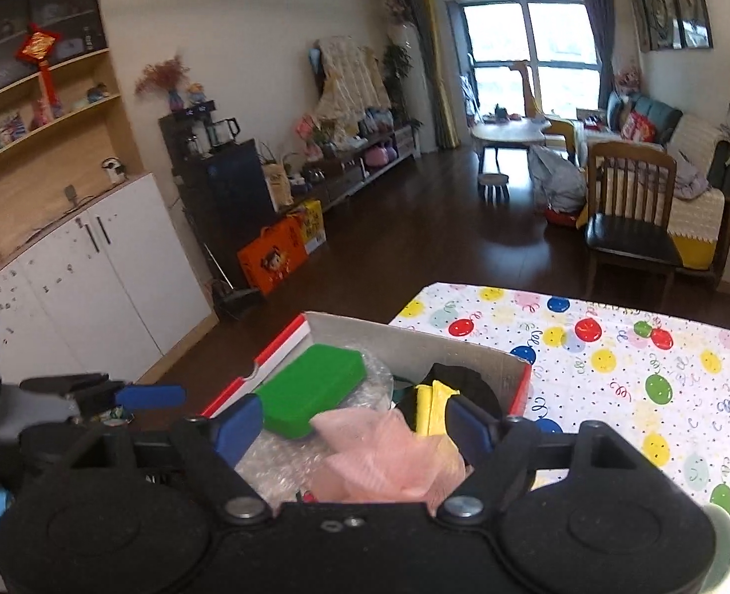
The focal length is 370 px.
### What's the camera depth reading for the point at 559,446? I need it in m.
0.08

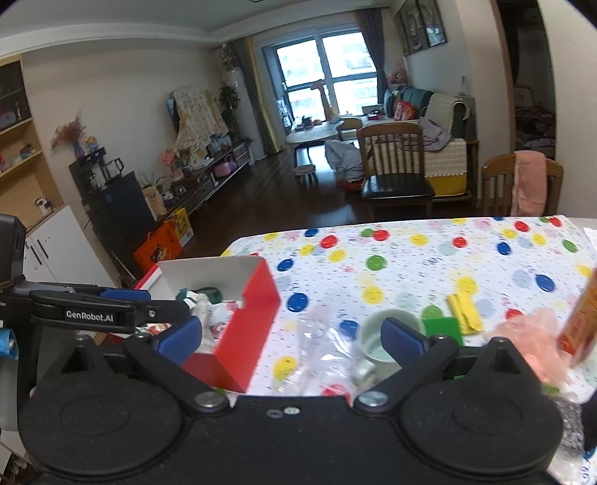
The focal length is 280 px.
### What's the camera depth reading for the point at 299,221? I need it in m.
2.43

